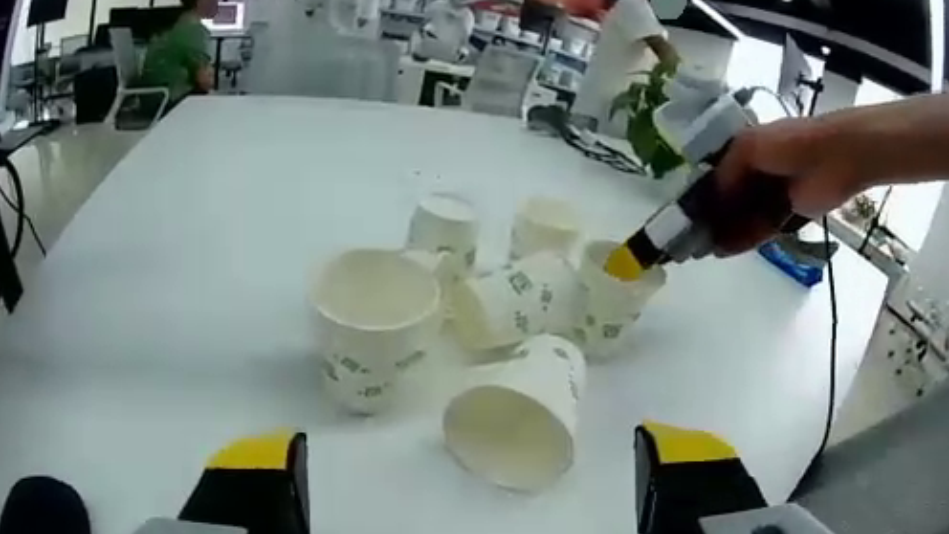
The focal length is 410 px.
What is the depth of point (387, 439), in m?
0.219
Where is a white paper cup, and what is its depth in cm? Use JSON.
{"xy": [525, 452], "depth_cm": 22.0}
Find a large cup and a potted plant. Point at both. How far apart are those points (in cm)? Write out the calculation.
Large cup: at (375, 299), depth ≈ 23.8 cm
Potted plant: at (643, 94), depth ≈ 80.5 cm
Gap across the image ≈ 57.9 cm
Depth gap = 80.5 − 23.8 = 56.7 cm
Straight-line distance = √(gap across the image² + depth gap²) = √(57.9² + 56.7²) = 81.0 cm
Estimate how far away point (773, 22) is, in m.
3.721
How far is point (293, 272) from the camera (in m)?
0.338
